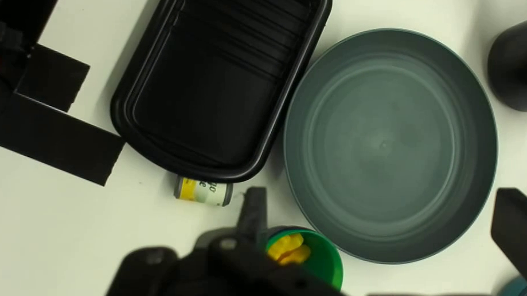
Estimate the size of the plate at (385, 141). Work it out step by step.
True span ≈ 25.6 cm
Opposite edges: (390, 28), (390, 264)
Apparent span = 264 - 28 = 236 px
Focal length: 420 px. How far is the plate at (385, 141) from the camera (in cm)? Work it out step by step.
Distance from the camera = focal length * true span / apparent span = 420 * 25.6 / 236 = 45.6 cm
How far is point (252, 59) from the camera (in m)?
0.440
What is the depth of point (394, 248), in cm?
46.5
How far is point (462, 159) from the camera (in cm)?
49.5
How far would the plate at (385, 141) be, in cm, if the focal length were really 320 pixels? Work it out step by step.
Distance from the camera = focal length * true span / apparent span = 320 * 25.6 / 236 = 34.7 cm
